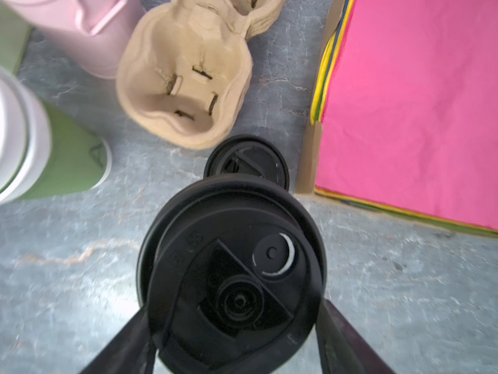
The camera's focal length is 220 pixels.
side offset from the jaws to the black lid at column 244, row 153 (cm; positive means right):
+1
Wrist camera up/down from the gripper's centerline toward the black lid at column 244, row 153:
up
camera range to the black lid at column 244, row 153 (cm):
21
